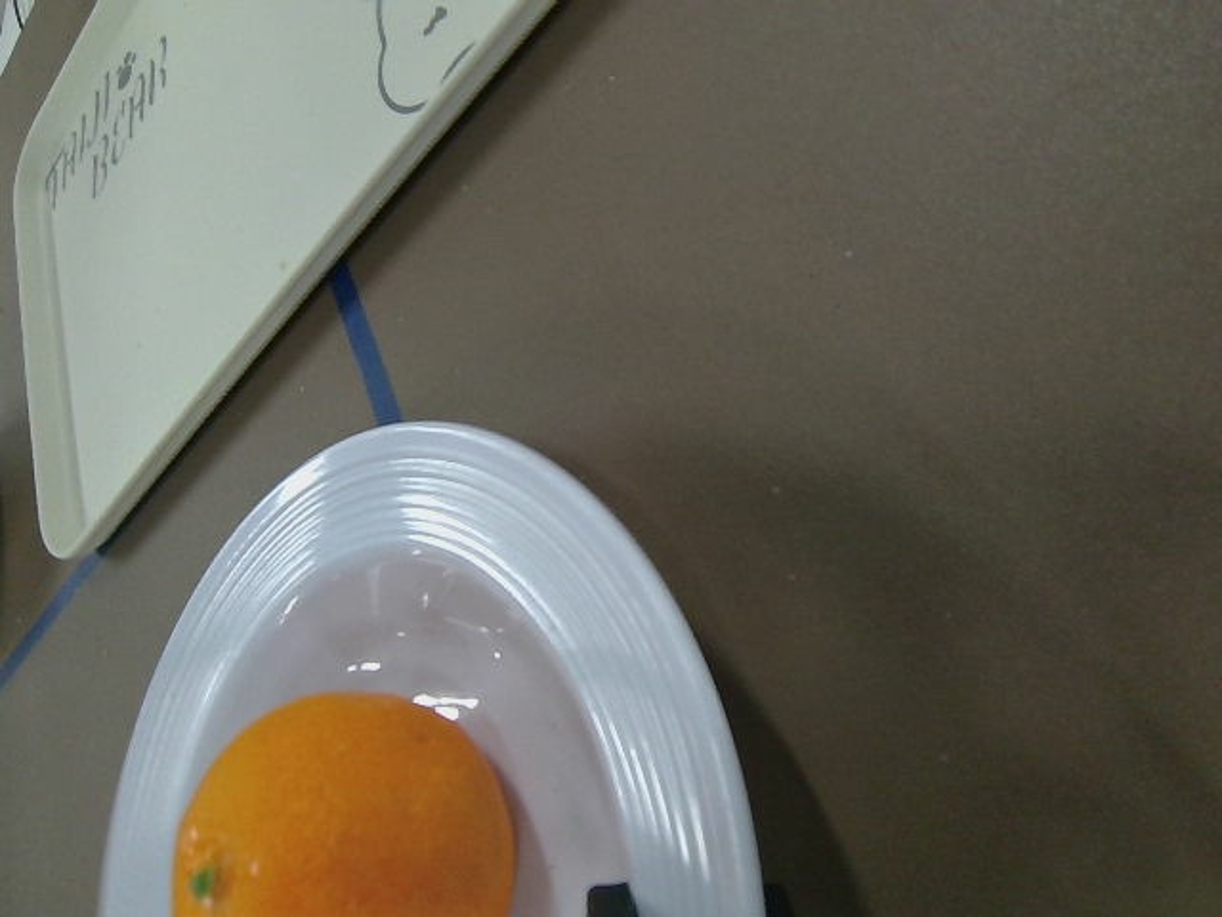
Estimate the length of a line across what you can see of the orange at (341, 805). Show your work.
Actual span: about 6.1 cm
Edge pixels: (189, 805), (505, 805)
Span in pixels = 505 - 189 = 316 px
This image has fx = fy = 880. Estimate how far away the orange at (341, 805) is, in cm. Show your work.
Distance from the camera = focal length * actual span / span in pixels = 880 * 6.1 / 316 = 17.0 cm
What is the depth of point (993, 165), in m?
0.162
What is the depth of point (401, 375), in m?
0.262
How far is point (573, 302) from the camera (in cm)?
22.3
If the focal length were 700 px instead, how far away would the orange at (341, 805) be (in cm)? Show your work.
Distance from the camera = focal length * actual span / span in pixels = 700 * 6.1 / 316 = 13.5 cm
